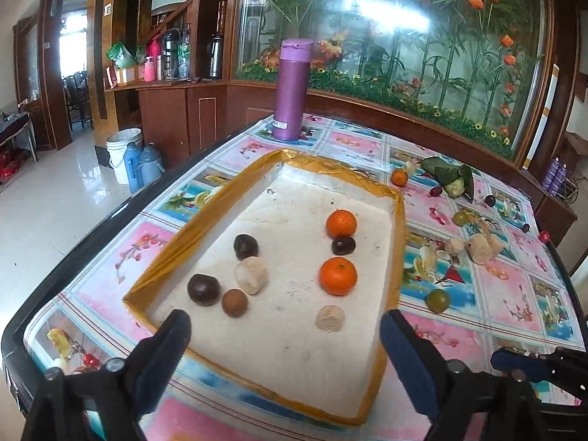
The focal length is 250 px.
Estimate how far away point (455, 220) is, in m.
0.346
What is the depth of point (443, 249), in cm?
29.8
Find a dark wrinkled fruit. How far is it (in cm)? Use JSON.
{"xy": [342, 246], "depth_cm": 26.1}
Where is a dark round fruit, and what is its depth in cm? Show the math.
Position in the image: (204, 289)
Edge pixels: (187, 286), (220, 293)
Span in pixels = √((220 − 187)² + (293 − 286)²) = 34 px
Actual span ≈ 2.8 cm
Distance from the camera = focal length × actual span / span in pixels = 250 × 2.8 / 34 = 20.6 cm
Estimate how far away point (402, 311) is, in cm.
22.3
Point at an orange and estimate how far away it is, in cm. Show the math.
Position in the image: (337, 276)
Edge pixels: (338, 256), (338, 295)
Span in pixels = 295 − 256 = 39 px
Actual span ≈ 3.4 cm
Distance from the camera = focal length × actual span / span in pixels = 250 × 3.4 / 39 = 21.8 cm
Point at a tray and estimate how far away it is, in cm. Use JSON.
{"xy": [273, 350], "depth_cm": 18.3}
